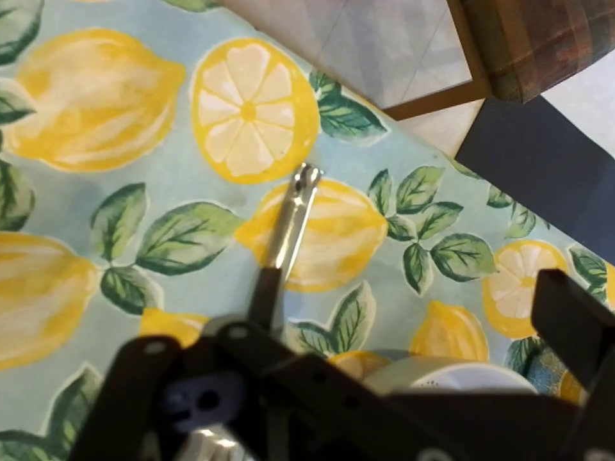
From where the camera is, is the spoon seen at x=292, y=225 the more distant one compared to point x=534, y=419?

yes

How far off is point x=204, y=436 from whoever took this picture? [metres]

Point x=204, y=436 has a depth from the camera of 0.264 meters.

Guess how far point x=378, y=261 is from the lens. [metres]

Looking through the camera, point x=378, y=261 is about 0.296 meters away.

